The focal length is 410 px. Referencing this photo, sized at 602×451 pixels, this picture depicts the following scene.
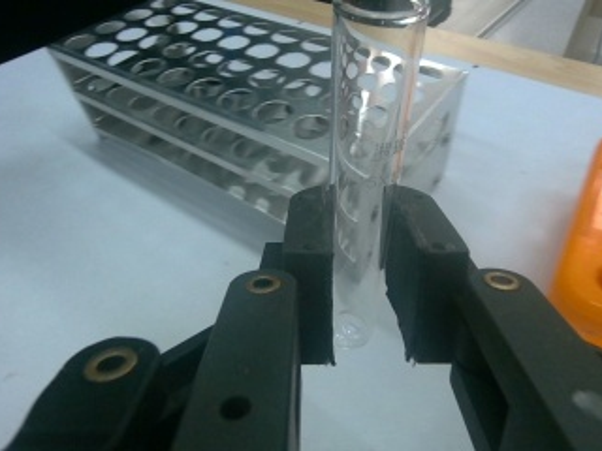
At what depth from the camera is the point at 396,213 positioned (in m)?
0.093

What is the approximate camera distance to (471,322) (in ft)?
0.231

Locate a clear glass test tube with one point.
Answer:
(367,141)

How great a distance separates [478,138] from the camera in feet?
0.948

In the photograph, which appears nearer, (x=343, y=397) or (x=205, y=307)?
(x=343, y=397)

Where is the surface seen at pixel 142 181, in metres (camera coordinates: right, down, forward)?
(-0.108, -0.030, 0.288)

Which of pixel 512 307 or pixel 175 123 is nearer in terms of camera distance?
pixel 512 307

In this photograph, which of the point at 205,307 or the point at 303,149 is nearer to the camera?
the point at 303,149

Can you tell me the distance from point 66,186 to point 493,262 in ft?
0.916

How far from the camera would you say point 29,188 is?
0.292 metres

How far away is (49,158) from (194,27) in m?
0.147

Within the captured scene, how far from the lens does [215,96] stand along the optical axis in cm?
21.3

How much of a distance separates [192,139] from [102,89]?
0.088 m

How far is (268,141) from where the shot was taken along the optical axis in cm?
19.0

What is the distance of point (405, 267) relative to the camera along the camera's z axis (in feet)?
0.278

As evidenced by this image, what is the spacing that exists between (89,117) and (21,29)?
13.82 inches

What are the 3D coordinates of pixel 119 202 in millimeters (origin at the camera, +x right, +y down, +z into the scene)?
(-118, -15, 276)

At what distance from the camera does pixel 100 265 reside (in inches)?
9.47
